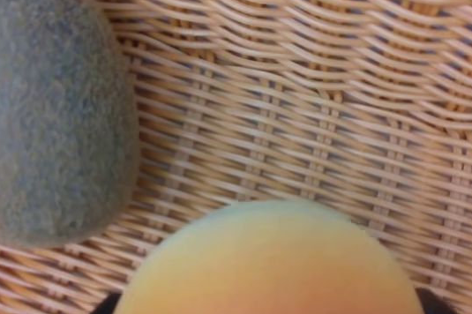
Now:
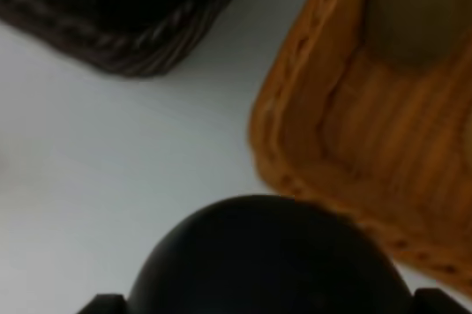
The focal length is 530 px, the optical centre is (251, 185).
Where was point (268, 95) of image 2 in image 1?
out of view
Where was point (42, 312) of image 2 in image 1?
out of view
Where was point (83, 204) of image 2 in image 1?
out of view
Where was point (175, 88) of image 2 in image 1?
out of view
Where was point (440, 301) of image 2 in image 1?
on the gripper
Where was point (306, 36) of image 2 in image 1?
out of view
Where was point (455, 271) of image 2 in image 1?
out of view
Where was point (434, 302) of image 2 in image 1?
on the gripper
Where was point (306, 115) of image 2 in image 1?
out of view
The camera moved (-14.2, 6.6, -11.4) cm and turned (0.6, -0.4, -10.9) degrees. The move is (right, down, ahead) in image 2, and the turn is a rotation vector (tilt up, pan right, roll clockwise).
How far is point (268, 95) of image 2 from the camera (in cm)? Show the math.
In image 1: out of view, so can't triangulate
Estimated depth ≈ 24.5 cm
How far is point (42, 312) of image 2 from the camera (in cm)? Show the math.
In image 1: out of view, so can't triangulate
Estimated depth ≈ 30.1 cm
